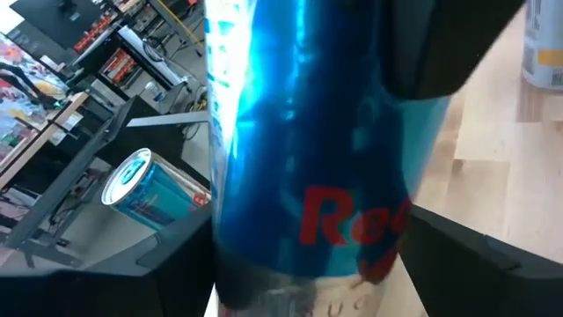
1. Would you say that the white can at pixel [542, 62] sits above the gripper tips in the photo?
yes
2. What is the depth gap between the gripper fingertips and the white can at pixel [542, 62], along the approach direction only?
16.2 centimetres
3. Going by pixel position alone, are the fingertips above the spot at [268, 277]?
yes
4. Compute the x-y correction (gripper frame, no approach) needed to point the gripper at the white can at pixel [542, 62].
right by 21.2 centimetres; up by 5.3 centimetres
